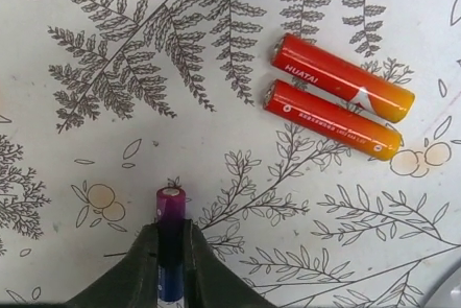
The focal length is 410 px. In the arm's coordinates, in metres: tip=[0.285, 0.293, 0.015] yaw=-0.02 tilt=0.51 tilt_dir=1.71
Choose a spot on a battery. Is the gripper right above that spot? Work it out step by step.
Battery: pixel (171, 210)
Going straight down, the gripper lands at: (172, 235)
Offset right in the image ≈ 0.000 m
Offset up in the image ≈ 0.012 m
Image right, in the arm's axes = (cos(yaw), sin(yaw)) = (cos(-0.02), sin(-0.02)) = (1.000, -0.020)
Image up, in the arm's axes = (-sin(yaw), cos(yaw)) = (0.020, 1.000)
Move = offset right × image right + offset up × image up = 0.000 × (1.000, -0.020) + 0.012 × (0.020, 1.000) = (0.000, 0.012) m
Goal = tip + move = (0.285, 0.293) + (0.000, 0.012) = (0.285, 0.305) m
Distance to move = √(0.000² + 0.012²) = 0.012 m
Lined up (within 0.02 m)? 0.012 < 0.02, so yes
